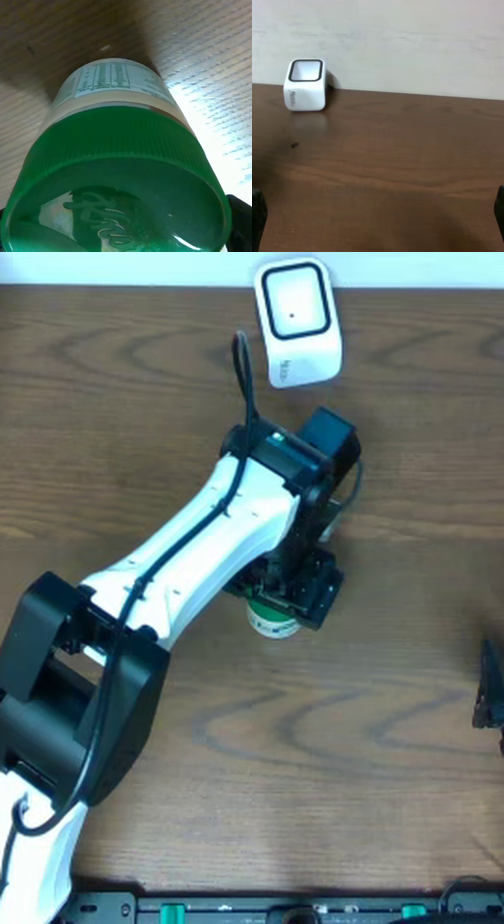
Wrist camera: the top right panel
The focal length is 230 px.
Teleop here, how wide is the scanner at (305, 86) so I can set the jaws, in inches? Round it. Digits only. 4
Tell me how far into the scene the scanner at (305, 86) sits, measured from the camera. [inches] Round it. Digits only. 19
